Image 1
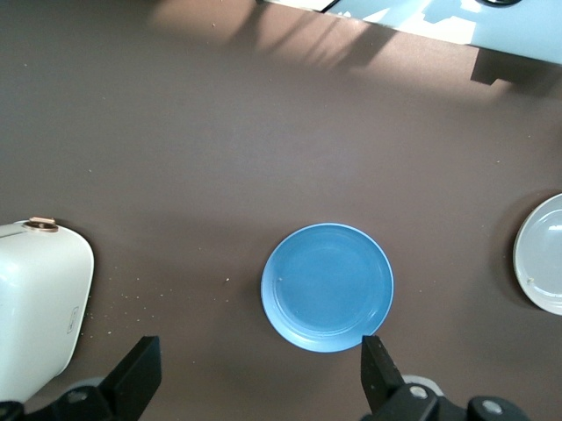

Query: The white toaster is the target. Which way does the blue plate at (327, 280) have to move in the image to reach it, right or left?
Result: left
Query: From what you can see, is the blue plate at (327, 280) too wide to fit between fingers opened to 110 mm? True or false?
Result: True
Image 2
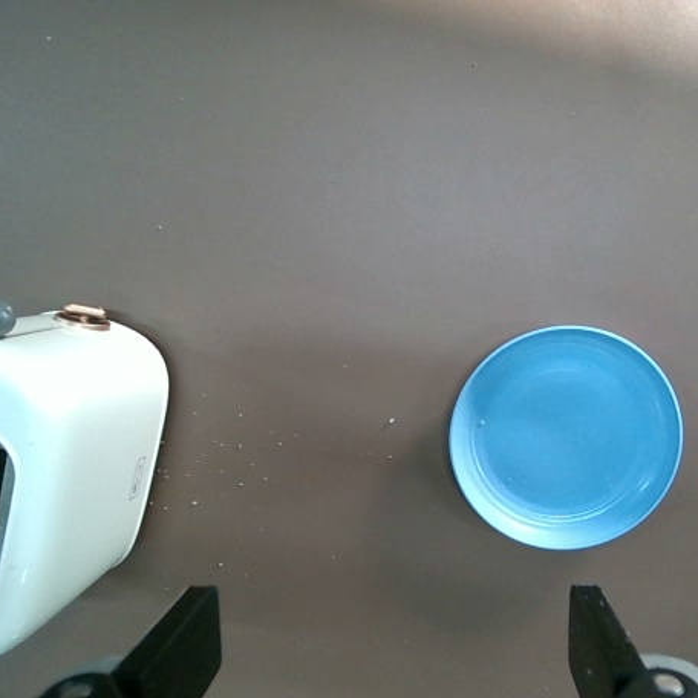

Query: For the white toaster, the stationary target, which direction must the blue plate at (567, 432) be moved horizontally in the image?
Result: left
